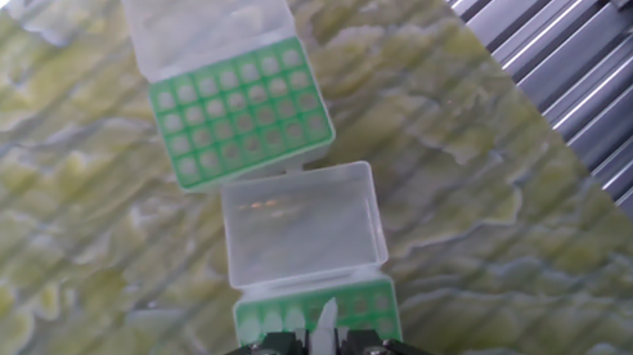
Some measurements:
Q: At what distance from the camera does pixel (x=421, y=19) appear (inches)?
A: About 22.8 in from the camera.
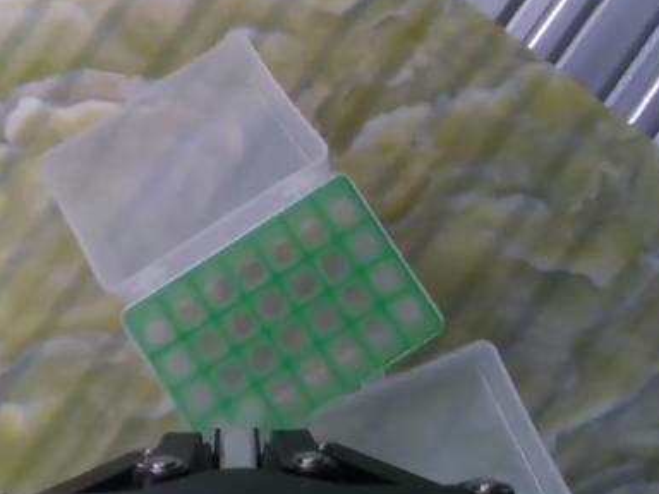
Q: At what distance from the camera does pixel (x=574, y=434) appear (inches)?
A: About 20.0 in from the camera.
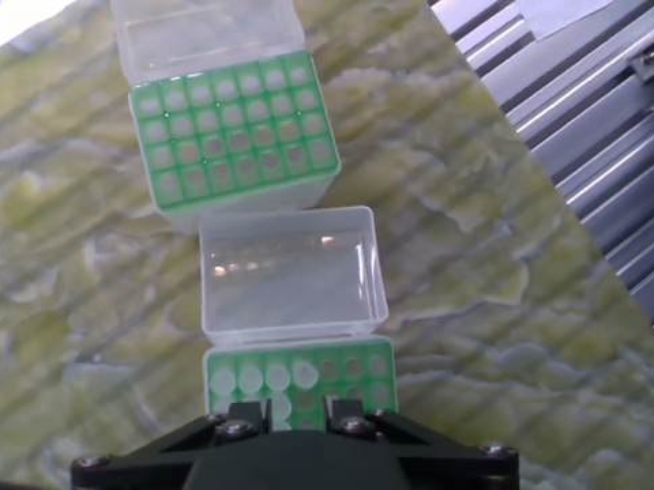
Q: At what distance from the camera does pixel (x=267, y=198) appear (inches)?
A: About 16.8 in from the camera.
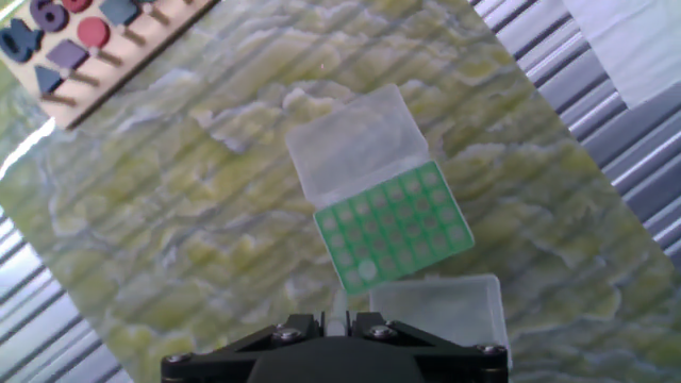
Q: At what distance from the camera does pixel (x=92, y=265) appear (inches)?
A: About 23.6 in from the camera.
